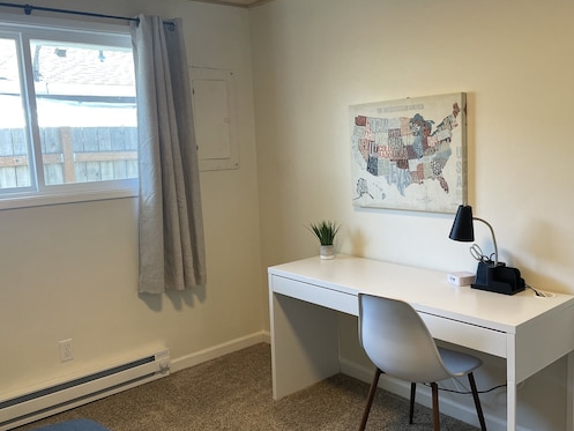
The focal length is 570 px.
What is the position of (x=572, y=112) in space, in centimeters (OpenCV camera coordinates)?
(112, -40, 219)

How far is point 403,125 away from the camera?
278 cm

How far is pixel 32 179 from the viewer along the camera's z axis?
303 centimetres

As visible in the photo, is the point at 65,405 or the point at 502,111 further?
the point at 65,405

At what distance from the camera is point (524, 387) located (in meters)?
2.48

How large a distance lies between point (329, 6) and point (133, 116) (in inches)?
50.5

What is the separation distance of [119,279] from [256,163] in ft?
3.84

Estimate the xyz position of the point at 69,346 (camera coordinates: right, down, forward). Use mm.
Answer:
(-1182, 712, 3166)

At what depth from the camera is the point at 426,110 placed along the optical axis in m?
2.67

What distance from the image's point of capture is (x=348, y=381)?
10.8ft

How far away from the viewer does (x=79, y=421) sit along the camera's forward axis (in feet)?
6.97

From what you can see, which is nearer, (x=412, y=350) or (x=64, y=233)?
(x=412, y=350)

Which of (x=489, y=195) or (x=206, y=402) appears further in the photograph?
(x=206, y=402)

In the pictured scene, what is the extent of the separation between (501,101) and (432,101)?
34 cm

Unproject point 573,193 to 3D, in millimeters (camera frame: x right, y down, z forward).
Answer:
(1141, -87, 2220)

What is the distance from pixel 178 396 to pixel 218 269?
0.86m

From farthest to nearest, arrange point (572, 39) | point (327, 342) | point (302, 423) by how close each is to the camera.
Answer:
point (327, 342), point (302, 423), point (572, 39)

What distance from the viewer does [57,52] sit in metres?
3.09

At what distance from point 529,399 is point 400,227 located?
1006mm

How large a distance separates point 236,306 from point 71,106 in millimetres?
1622

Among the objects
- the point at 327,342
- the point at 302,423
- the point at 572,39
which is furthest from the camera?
the point at 327,342

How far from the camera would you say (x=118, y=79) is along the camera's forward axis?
130 inches

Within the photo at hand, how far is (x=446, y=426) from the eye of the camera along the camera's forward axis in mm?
2725
